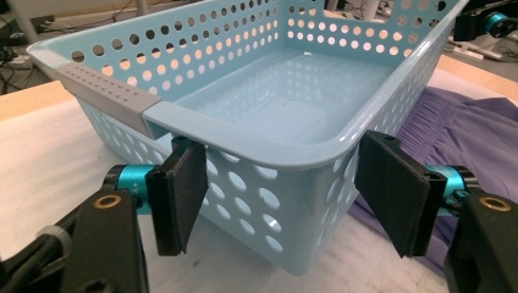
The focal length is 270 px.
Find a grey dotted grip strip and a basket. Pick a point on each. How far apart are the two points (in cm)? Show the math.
Grey dotted grip strip: at (119, 100), depth ≈ 10.6 cm
Basket: at (266, 78), depth ≈ 32.2 cm
Offset across the image ≈ 9.2 cm
Depth offset = 32.2 - 10.6 = 21.6 cm
Distance = √(offset across the image² + depth offset²) = √(9.2² + 21.6²) = 23.5 cm
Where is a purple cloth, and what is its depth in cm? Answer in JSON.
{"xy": [459, 131], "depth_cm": 24.1}
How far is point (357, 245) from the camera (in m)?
0.18
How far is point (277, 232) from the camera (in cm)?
11.0
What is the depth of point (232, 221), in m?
0.14
